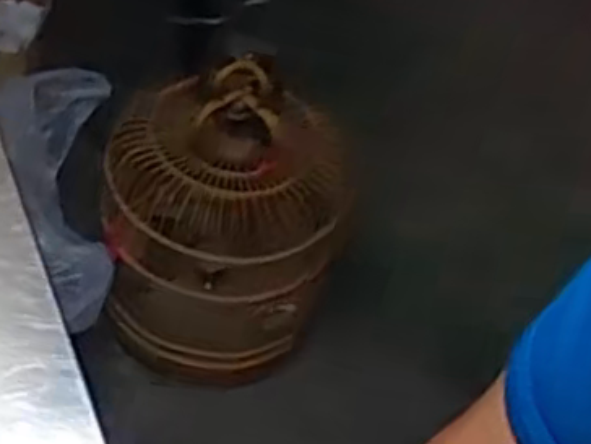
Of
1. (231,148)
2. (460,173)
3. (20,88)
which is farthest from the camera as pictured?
(460,173)

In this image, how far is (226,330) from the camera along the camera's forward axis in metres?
1.414

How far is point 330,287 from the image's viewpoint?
1434mm

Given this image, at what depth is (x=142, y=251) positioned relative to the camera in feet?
4.390

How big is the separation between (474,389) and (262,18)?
1.234 m

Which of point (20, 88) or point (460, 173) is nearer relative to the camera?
point (20, 88)

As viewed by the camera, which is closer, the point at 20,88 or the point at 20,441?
the point at 20,441

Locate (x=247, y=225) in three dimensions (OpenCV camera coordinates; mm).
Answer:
(-65, 4, 1321)

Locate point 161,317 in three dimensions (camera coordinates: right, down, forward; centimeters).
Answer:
(-19.2, 13.8, 139.1)

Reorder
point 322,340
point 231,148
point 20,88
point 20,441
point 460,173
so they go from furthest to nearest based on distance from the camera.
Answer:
1. point 460,173
2. point 322,340
3. point 231,148
4. point 20,88
5. point 20,441

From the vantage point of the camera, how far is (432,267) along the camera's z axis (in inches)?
57.90

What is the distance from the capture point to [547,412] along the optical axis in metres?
0.354

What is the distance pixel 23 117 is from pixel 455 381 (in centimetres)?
73.8

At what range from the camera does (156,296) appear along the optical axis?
138.1cm

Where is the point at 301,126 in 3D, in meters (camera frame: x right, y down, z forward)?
(0.008, -0.134, 1.369)

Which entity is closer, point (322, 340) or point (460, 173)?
point (322, 340)

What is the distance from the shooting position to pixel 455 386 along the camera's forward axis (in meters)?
1.460

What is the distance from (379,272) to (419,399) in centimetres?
19.7

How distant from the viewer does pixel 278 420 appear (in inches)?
56.05

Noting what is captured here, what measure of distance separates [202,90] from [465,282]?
49.0cm

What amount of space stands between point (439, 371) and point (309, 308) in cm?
21.8

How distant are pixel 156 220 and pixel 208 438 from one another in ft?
1.094

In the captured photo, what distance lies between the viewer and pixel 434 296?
1470mm
